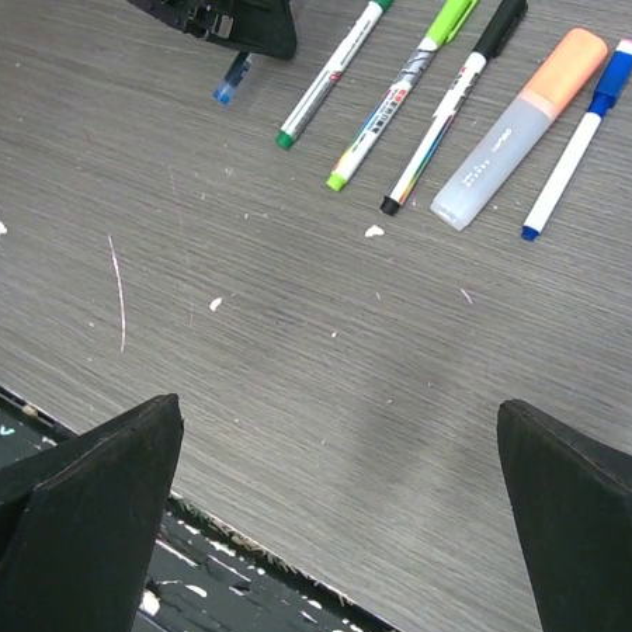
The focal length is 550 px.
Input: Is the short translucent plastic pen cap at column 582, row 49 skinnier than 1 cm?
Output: no
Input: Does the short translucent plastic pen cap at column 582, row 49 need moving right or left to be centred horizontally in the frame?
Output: left
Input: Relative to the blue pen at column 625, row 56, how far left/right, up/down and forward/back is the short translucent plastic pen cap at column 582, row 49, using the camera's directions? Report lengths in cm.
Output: 2.1 cm left, 0.5 cm up and 0.3 cm forward
